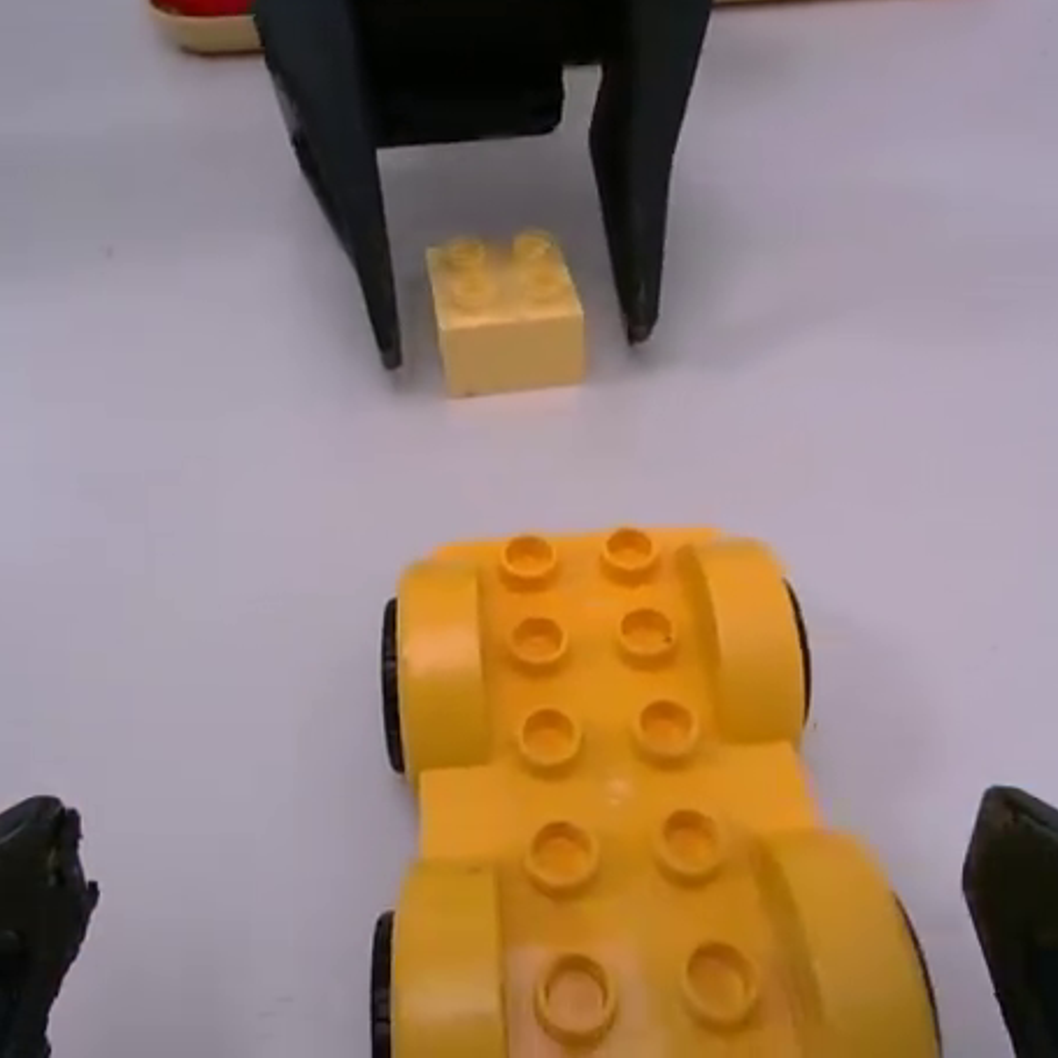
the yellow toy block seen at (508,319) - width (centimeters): 3
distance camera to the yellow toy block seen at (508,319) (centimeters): 20
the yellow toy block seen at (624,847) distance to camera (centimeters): 11
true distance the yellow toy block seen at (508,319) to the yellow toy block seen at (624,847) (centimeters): 12
